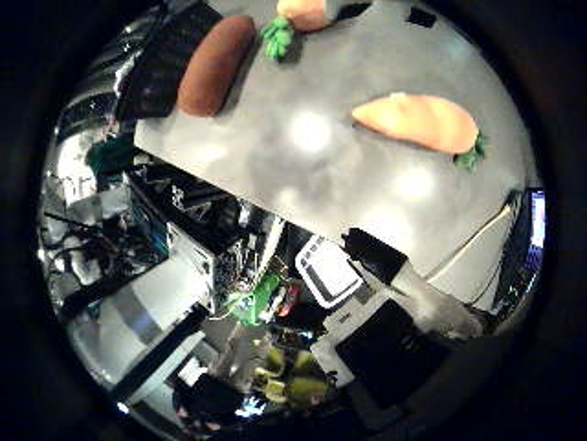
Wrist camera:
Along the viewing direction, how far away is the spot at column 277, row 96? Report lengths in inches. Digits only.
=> 6.2
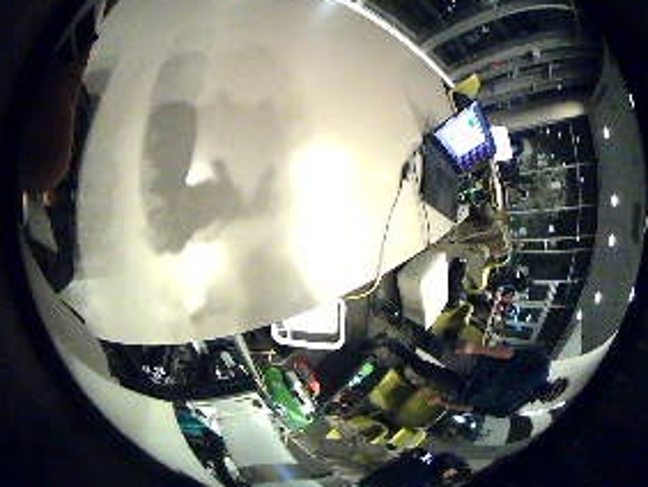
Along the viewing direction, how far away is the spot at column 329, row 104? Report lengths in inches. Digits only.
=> 11.4
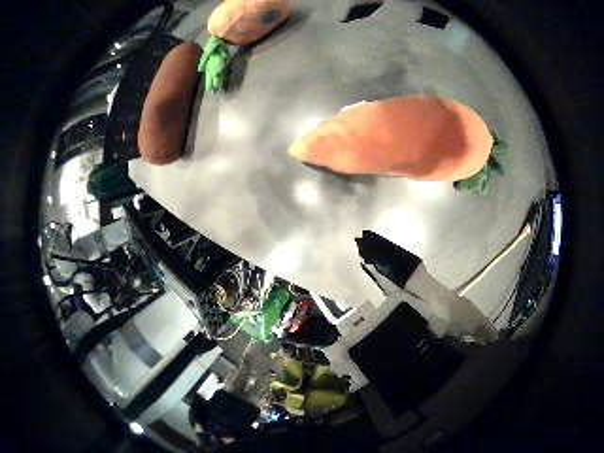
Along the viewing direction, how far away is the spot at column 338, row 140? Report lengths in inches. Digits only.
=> 3.2
